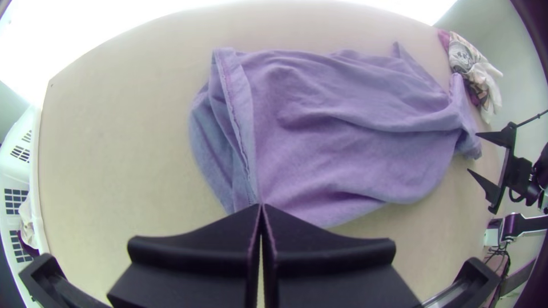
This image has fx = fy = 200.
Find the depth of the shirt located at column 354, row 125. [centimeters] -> That's 20.1 cm.
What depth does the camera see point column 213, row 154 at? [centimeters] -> Around 19.5 cm.
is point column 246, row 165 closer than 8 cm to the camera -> no
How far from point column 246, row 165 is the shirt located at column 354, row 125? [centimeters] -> Around 12.8 cm.
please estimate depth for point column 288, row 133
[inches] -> Approximately 7.8 in.
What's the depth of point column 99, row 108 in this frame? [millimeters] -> I'd say 197 mm.
